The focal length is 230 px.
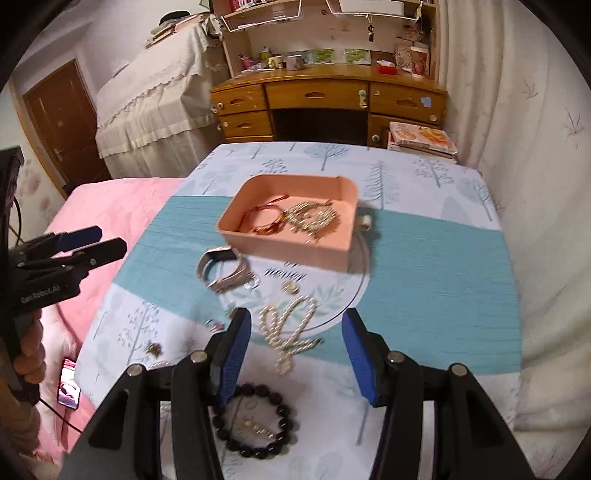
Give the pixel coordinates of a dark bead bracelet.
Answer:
(259, 421)

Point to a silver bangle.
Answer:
(222,270)

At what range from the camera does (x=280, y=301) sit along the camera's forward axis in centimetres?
26.5

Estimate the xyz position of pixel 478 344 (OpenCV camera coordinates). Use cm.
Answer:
(21.6, 10.7, 18.8)

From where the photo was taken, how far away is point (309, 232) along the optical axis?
31.2 cm

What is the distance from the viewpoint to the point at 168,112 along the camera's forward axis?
99.8cm

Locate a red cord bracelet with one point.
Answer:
(263,218)

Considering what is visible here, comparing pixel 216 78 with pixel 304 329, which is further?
pixel 216 78

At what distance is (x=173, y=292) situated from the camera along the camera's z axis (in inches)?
11.54

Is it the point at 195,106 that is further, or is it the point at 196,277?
the point at 195,106

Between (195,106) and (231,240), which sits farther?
(195,106)

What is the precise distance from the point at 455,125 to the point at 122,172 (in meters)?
2.46

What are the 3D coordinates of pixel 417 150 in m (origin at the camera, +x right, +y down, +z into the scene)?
(0.432, -0.369, 0.658)

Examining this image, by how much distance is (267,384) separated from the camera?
0.21m

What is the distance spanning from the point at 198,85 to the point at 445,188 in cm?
136.2

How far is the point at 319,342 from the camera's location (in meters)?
0.23

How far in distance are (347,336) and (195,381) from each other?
0.08 metres

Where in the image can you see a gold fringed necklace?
(312, 218)

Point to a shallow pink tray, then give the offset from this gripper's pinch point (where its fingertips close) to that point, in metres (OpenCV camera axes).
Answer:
(288, 255), offset (-0.011, -0.036, 0.151)

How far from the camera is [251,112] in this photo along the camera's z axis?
100.9 centimetres

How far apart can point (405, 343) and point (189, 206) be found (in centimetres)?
42.8

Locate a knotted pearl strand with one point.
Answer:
(288, 329)

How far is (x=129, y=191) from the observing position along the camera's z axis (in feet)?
2.52
